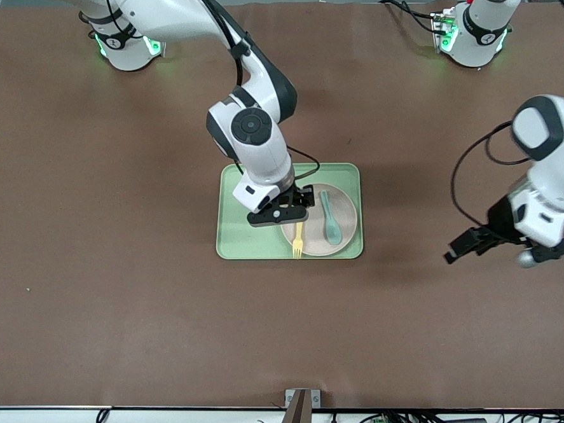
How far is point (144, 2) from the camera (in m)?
0.654
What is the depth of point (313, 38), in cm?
132.9
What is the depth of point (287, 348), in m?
1.010
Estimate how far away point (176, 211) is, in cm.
114.7
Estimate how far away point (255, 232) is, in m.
1.110
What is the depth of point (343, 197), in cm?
112.1
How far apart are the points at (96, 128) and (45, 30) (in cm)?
43.0
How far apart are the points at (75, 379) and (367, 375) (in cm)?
69.0
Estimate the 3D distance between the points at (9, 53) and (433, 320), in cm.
149.1
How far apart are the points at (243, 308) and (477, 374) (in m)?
0.574
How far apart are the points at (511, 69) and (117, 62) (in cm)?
119.7
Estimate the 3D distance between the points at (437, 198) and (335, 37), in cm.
59.9
